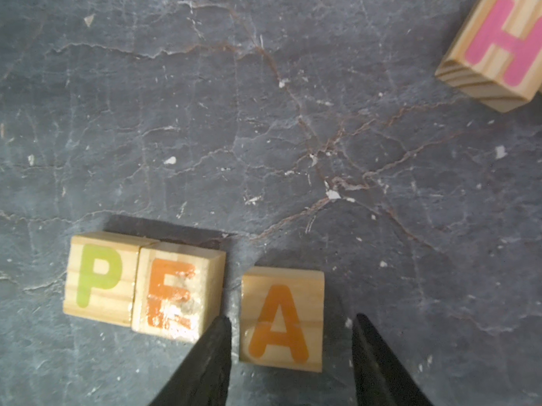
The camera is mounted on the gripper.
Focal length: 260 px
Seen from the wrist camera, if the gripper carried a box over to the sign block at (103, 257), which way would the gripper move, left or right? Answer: Left.
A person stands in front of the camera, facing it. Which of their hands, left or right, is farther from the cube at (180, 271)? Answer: Left.
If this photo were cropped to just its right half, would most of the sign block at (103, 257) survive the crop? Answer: No.
